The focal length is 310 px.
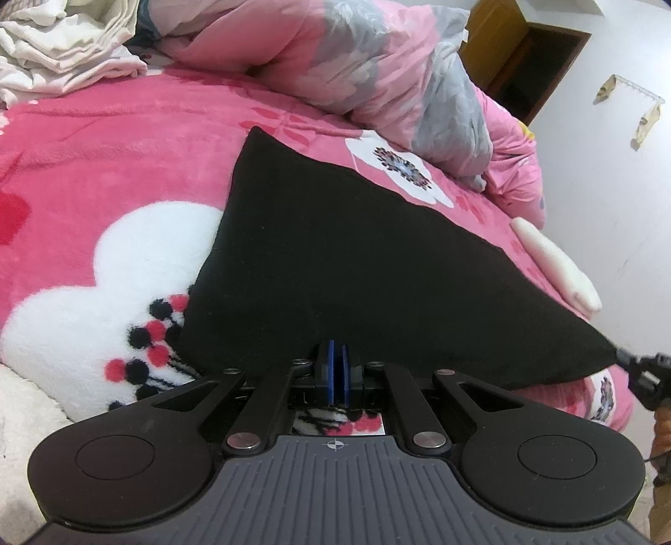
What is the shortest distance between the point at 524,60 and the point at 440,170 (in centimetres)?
255.5

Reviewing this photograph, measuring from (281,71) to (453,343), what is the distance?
0.52 metres

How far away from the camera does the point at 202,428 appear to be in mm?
65

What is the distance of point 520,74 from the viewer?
196.8 cm

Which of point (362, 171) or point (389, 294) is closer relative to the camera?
point (389, 294)

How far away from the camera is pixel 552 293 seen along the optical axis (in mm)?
569

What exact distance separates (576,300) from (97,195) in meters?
0.83

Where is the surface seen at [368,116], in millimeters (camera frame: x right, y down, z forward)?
(66, -325, 581)

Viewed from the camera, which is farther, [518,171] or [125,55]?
[518,171]

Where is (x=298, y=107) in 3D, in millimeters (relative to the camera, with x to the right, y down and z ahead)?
(-68, -307, 510)

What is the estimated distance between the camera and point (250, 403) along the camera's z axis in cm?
7.8

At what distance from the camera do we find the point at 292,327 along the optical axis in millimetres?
161

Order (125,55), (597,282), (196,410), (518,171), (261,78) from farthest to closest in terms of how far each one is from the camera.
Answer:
1. (597,282)
2. (518,171)
3. (261,78)
4. (125,55)
5. (196,410)

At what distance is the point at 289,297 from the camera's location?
171mm

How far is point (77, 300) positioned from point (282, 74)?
0.52 m

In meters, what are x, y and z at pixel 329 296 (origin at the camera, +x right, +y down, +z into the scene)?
(-0.004, 0.012, 0.190)

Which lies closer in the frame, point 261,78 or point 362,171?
point 362,171

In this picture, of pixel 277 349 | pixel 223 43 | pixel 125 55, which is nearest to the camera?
pixel 277 349

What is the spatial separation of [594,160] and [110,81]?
2072 mm

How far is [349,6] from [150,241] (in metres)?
0.50

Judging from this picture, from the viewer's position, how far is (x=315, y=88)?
49.2 cm

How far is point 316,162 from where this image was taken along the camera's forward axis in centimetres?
33.3

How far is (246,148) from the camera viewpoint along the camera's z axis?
27.5 cm
